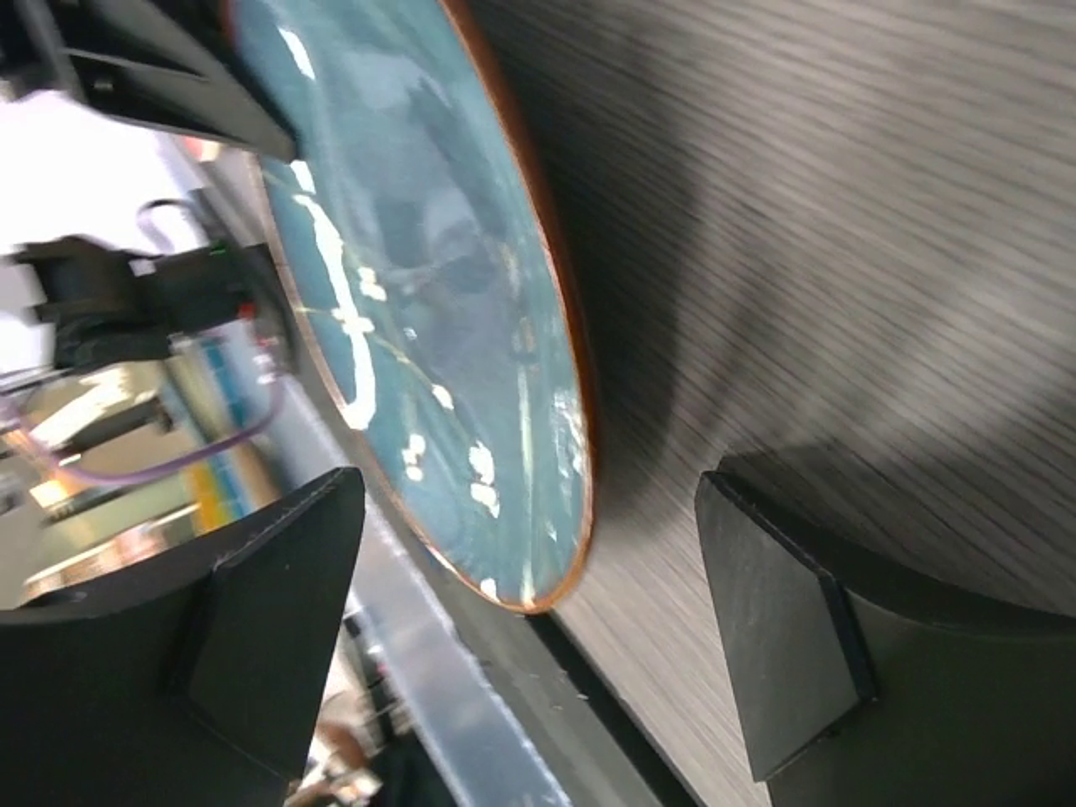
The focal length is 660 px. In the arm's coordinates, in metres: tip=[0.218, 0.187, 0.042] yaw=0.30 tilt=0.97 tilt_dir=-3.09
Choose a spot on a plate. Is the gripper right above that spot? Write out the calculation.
Plate: pixel (416, 244)
Where the gripper would land: (643, 426)
Gap right in the image ≈ -0.093 m
Gap up in the image ≈ 0.016 m
Image right, in the arm's axes = (cos(yaw), sin(yaw)) = (cos(0.30), sin(0.30)) = (0.955, 0.296)
Image up, in the arm's axes = (-sin(yaw), cos(yaw)) = (-0.296, 0.955)
Move = gap right · image right + gap up · image up = -0.093 · (0.955, 0.296) + 0.016 · (-0.296, 0.955) = (-0.094, -0.012) m
Goal = tip + move = (0.218, 0.187) + (-0.094, -0.012) = (0.124, 0.175) m
Length of the move = √((-0.094)² + (-0.012)²) = 0.095 m
Lined up (within 0.02 m)? 0.095 ≥ 0.02, so no
